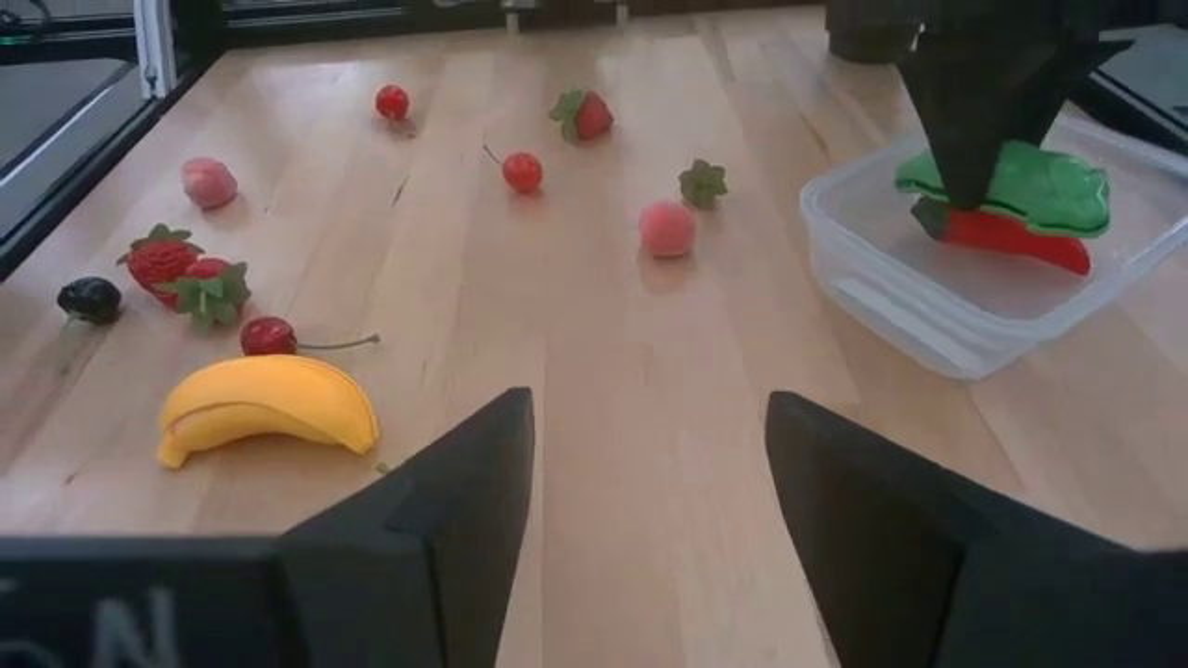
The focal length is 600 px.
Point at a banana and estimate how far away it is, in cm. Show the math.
Location: (245, 398)
Opposite edges: (160, 416), (368, 400)
Size in the image = sqrt((368 - 160)^2 + (416 - 400)^2) = 209 px
Physical size: about 8.8 cm
Distance from the camera = focal length * physical size / size in the image = 600 * 8.8 / 209 = 25.3 cm
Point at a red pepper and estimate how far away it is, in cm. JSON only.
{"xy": [979, 231], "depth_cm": 31.0}
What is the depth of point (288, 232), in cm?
37.8
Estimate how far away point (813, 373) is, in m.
0.28
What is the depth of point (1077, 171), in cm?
25.4
